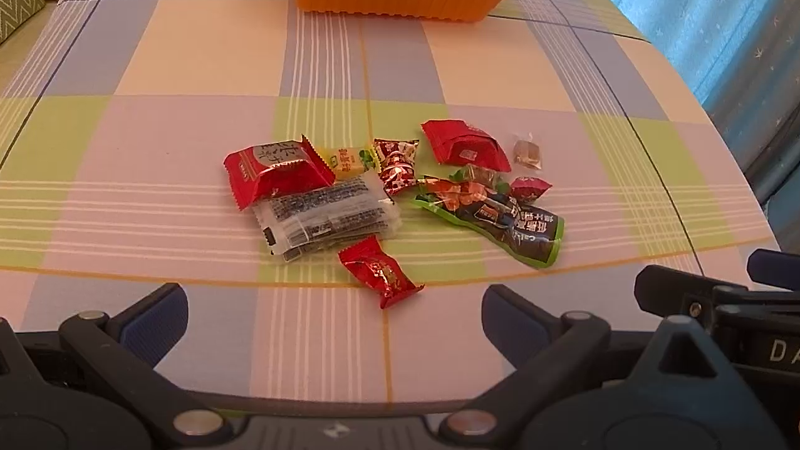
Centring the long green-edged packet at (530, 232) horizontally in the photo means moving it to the left.
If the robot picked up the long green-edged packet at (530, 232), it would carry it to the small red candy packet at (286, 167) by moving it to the left in the frame.
